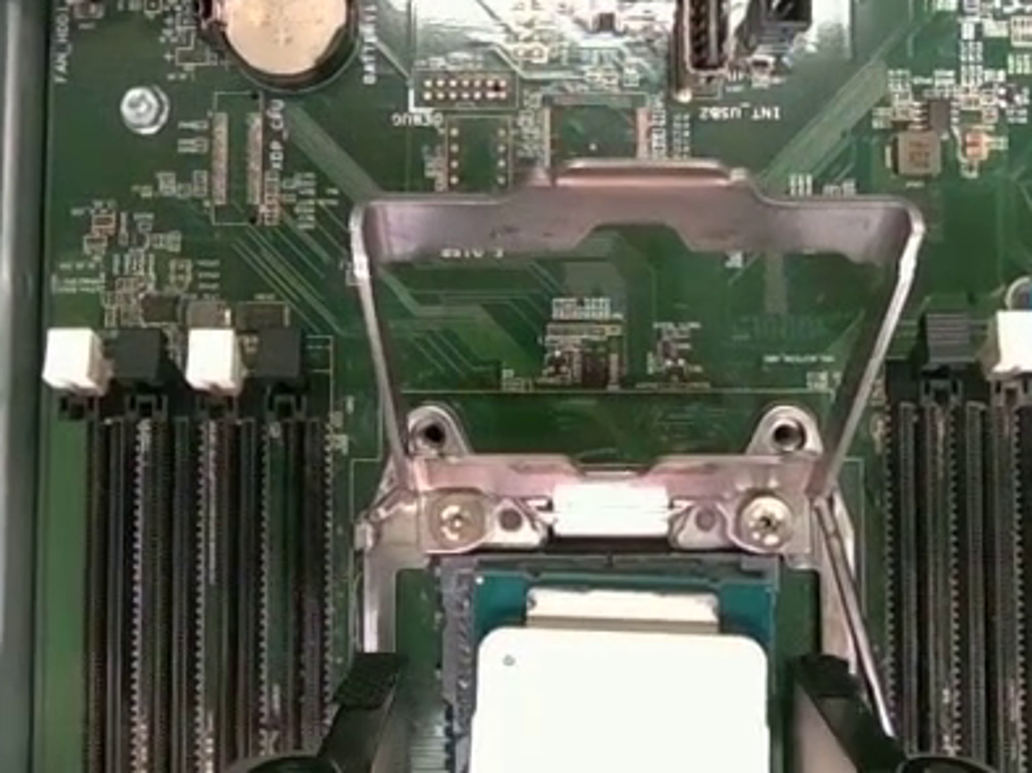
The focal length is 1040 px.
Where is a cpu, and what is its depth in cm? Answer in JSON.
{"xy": [619, 763], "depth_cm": 14.9}
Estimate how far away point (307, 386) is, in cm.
15.2
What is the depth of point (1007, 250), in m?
0.164
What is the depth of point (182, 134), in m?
0.167
